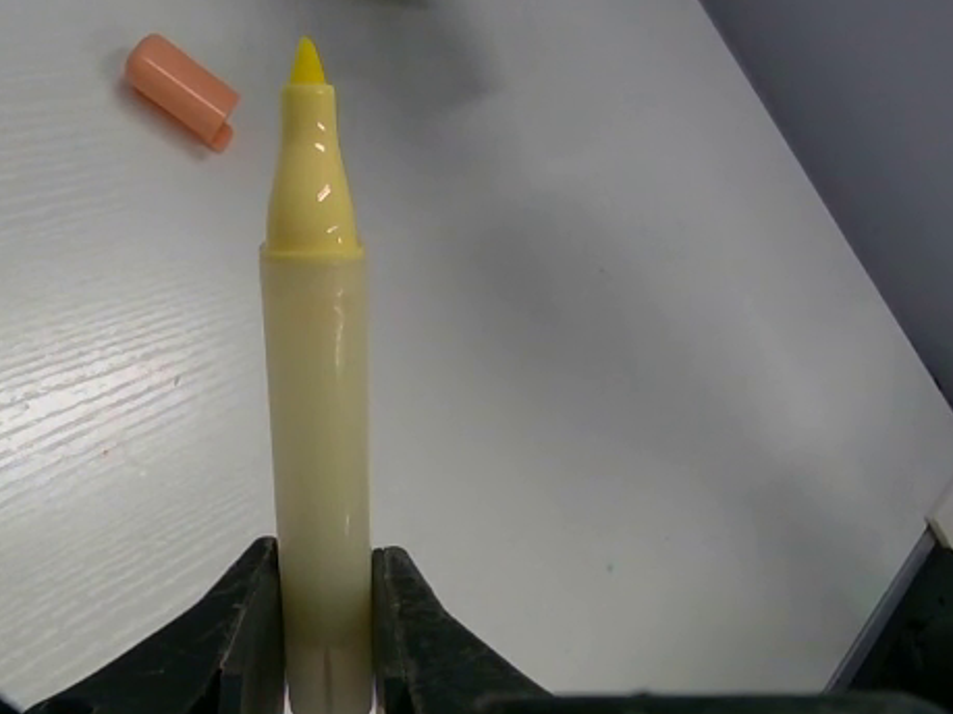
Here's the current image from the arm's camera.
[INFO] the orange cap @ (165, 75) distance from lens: 29 centimeters
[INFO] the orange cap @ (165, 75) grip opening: 2 centimeters
